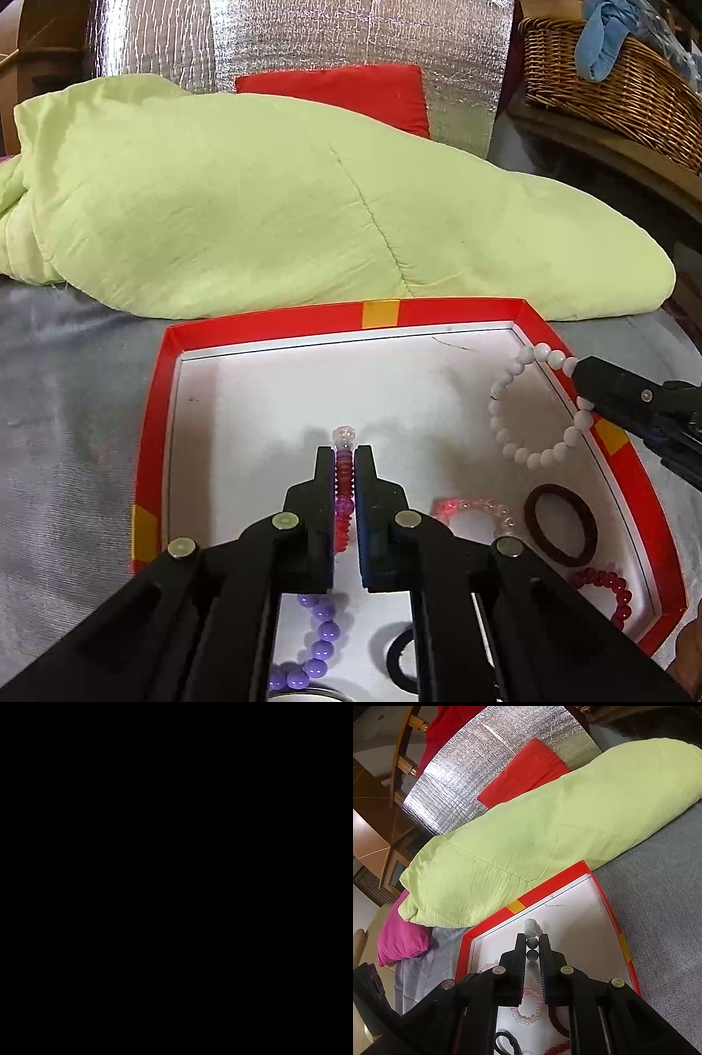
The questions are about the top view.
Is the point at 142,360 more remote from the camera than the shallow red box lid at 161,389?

Yes

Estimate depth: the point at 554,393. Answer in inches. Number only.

8.2

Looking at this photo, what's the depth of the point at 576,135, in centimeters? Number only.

46.6

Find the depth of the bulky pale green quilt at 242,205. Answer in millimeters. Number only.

197

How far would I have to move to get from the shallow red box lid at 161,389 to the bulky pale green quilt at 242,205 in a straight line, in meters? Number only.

0.128

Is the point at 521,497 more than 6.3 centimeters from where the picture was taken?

Yes

